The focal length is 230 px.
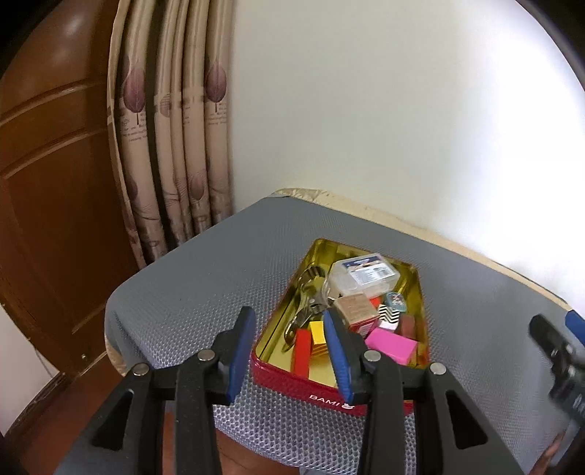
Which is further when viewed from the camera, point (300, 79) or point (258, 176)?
point (258, 176)

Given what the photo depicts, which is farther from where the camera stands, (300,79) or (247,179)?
(247,179)

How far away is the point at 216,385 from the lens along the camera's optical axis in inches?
2.52

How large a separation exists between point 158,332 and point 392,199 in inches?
24.57

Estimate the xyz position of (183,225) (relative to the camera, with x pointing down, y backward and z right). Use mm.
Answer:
(-89, -727, -369)

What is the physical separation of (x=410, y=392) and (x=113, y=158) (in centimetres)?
72.1

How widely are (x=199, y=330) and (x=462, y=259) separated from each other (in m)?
0.586

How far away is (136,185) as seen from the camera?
1.701ft

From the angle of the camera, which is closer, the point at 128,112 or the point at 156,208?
the point at 128,112

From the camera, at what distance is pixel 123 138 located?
43.8 cm

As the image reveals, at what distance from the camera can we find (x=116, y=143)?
421mm

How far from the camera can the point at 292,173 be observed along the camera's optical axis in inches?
27.19

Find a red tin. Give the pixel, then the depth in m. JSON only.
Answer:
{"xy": [292, 380], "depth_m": 0.172}

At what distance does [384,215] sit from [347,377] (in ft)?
1.933

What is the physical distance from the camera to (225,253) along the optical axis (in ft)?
1.288

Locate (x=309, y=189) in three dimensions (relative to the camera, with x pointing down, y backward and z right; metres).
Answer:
(-0.193, -0.680, 0.063)

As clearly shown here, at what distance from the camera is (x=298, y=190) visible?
672 millimetres

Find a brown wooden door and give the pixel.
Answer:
(48, 204)

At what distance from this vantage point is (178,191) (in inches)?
26.06

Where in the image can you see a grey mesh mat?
(205,277)

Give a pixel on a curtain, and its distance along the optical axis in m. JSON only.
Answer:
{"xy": [171, 145], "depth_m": 0.579}
